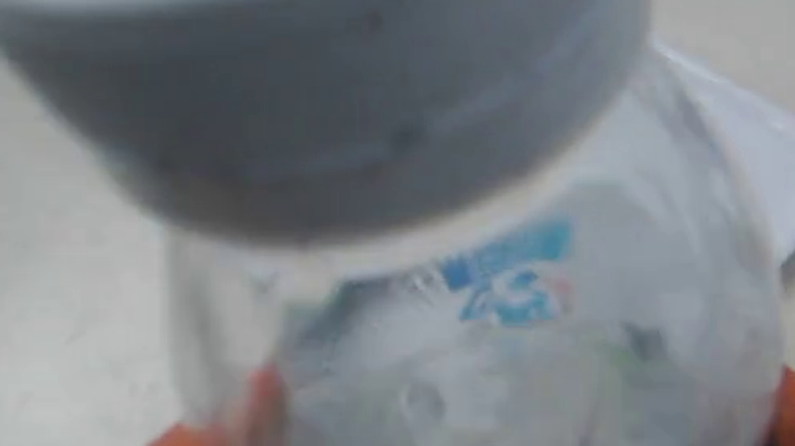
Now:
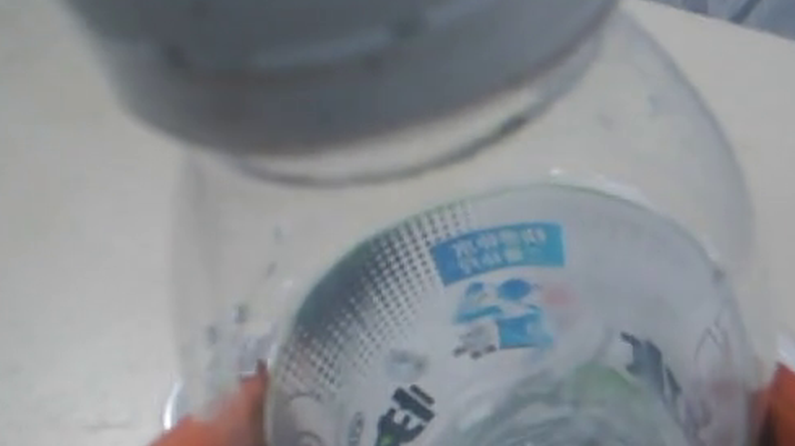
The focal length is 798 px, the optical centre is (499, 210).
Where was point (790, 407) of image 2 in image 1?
on the gripper
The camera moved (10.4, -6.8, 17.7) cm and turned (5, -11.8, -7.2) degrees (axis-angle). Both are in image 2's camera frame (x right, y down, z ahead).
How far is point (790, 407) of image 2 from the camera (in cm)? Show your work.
In image 1: it moves with the camera, so can't triangulate
Depth ≈ 9.8 cm
